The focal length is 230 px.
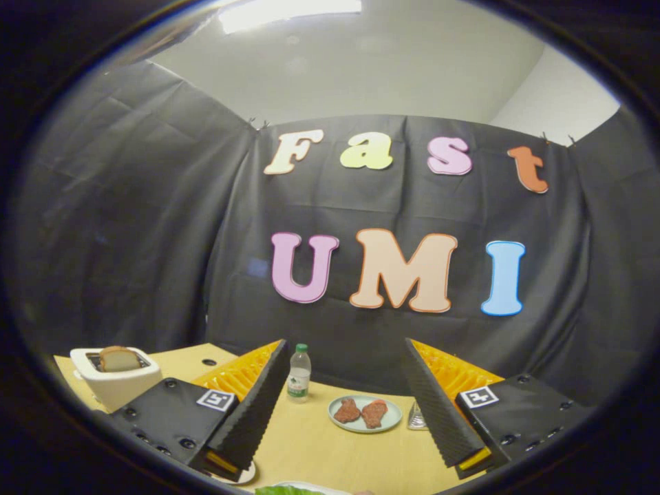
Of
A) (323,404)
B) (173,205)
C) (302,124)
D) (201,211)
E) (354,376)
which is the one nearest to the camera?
(323,404)

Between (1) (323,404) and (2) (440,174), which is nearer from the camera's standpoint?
(1) (323,404)

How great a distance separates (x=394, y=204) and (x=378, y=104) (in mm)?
1920

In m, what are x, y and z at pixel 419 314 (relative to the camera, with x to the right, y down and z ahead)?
(0.298, 0.258, 0.686)

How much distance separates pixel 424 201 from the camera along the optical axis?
78.8cm

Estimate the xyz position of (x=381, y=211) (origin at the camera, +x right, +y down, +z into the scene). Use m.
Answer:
(0.191, -0.158, 0.818)

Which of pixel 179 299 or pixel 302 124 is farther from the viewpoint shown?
pixel 302 124

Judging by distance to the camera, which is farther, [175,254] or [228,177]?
[228,177]

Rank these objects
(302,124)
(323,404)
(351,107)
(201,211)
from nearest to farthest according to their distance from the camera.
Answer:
(323,404) → (201,211) → (302,124) → (351,107)

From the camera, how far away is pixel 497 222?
685mm

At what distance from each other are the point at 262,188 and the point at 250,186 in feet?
0.241

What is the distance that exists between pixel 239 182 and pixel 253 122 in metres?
0.667

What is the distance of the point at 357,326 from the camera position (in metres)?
0.737

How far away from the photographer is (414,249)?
751 millimetres

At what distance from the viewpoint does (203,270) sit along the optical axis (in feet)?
3.017

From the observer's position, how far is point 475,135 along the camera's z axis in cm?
79.6

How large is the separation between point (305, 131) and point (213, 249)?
0.835 metres

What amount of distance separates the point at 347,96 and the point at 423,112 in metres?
0.856

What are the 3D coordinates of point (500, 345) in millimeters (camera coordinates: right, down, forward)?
(602, 400, 559)

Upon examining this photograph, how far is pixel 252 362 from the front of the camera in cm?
10.6

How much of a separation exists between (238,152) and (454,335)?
54.85 inches

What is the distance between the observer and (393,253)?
0.759 m

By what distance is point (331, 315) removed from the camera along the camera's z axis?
774 millimetres
